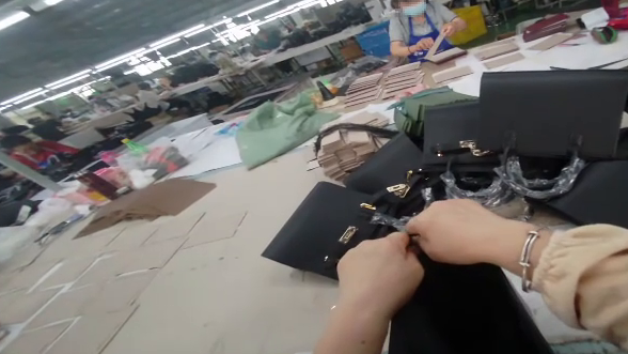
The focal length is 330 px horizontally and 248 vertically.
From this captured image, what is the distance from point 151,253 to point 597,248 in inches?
46.34

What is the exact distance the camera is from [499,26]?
13.368 ft

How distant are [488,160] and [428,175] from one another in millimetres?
129

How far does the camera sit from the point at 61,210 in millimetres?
1993

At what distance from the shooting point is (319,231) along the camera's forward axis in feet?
2.274

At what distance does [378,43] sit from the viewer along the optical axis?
364.1 cm

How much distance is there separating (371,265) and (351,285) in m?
0.028

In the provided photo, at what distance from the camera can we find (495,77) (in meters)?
0.502

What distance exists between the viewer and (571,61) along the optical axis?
90.4 centimetres

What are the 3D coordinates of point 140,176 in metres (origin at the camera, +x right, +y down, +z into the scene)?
(-0.758, -0.016, 1.810)

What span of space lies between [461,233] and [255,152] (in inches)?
48.50

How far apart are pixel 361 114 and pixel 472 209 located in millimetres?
1087

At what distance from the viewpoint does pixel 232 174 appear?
1454mm

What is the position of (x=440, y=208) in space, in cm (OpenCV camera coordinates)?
(12.9, 4.3, 32.1)

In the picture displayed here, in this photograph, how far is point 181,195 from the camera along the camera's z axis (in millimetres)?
1467

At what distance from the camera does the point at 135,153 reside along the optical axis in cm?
188.9

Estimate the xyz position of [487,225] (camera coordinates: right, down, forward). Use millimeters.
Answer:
(156, 60, 276)
